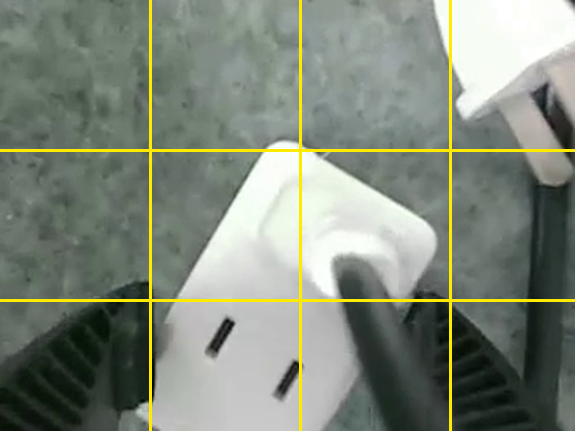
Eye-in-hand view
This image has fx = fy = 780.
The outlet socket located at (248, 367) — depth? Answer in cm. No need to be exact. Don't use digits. Thirteen centimetres
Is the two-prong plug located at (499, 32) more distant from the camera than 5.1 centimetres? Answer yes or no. Yes
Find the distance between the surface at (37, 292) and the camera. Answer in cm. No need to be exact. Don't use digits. Fifteen centimetres
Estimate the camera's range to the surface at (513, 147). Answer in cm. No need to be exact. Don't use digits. Fourteen centimetres
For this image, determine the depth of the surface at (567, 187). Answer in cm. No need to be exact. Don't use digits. Fourteen centimetres
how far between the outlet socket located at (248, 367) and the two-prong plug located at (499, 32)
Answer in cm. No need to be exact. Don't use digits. Seven centimetres
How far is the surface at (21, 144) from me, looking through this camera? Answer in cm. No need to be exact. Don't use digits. Fourteen centimetres
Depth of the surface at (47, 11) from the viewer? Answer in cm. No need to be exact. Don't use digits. Fourteen centimetres
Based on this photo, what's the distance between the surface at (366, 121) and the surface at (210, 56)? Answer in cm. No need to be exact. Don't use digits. Three centimetres
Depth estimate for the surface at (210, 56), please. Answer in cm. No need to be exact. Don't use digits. Fourteen centimetres
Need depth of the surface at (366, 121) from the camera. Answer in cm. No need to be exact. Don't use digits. Fourteen centimetres
